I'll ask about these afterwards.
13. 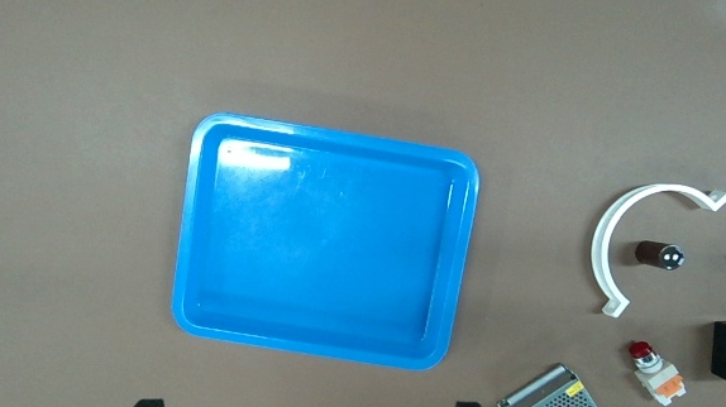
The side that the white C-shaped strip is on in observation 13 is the right.
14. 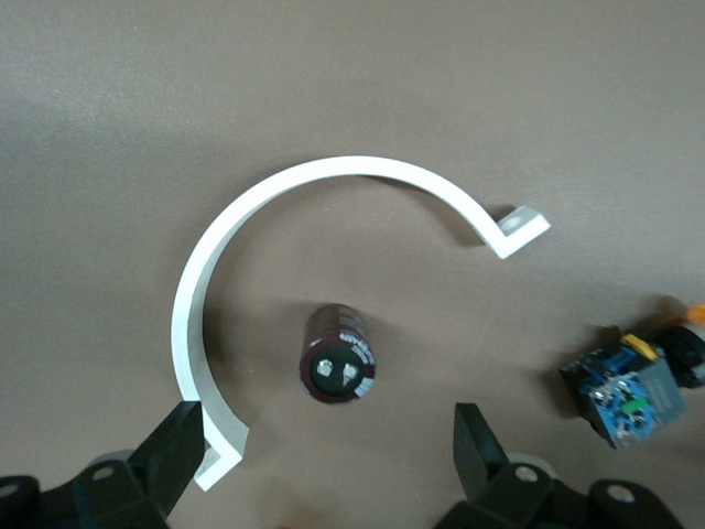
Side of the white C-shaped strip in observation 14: left.
